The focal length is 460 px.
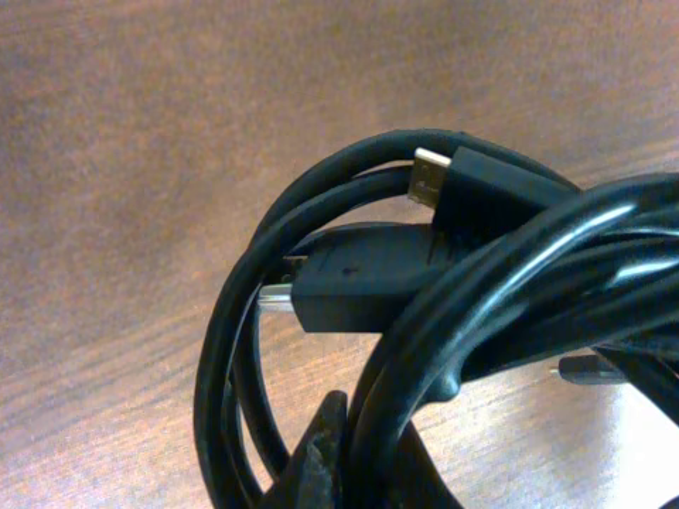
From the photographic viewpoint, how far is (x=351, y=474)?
0.225 ft

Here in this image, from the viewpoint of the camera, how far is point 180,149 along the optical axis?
21.8 cm

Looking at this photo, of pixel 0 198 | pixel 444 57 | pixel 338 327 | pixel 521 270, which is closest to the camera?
pixel 521 270

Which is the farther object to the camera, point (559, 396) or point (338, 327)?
point (559, 396)

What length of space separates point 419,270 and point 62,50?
20.8 centimetres

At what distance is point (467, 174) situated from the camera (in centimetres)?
8.8

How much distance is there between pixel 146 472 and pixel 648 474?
0.881 feet

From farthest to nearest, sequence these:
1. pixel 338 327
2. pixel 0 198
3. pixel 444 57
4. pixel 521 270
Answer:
pixel 444 57, pixel 0 198, pixel 338 327, pixel 521 270

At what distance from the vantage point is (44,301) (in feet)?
0.691

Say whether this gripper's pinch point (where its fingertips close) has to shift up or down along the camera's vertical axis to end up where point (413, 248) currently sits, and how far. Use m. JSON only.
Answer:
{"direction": "up", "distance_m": 0.035}

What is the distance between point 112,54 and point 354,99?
112 mm

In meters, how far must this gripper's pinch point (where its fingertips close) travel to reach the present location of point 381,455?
0.027

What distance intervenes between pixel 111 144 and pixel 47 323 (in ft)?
0.275

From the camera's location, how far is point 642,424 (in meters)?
0.248

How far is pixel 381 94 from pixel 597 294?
0.181 m

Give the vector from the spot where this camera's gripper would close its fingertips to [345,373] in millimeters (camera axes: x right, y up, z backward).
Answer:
(-2, -25, -131)

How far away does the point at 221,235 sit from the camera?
220mm

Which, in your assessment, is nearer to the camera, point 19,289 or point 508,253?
point 508,253

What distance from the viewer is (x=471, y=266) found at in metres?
0.073

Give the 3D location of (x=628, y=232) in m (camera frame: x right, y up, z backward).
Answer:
(0.048, 0.004, -0.073)

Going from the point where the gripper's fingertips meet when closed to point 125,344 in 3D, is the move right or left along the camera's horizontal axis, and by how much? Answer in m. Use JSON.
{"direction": "left", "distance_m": 0.103}

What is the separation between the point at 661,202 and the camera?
7.1 centimetres

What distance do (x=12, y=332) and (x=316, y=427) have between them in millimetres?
191

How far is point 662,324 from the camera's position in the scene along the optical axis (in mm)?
72

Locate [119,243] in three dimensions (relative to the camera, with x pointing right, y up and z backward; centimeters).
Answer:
(-9.9, 0.5, -21.4)

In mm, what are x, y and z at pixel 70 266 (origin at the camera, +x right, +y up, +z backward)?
(-119, -5, -212)

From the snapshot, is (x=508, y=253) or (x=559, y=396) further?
(x=559, y=396)
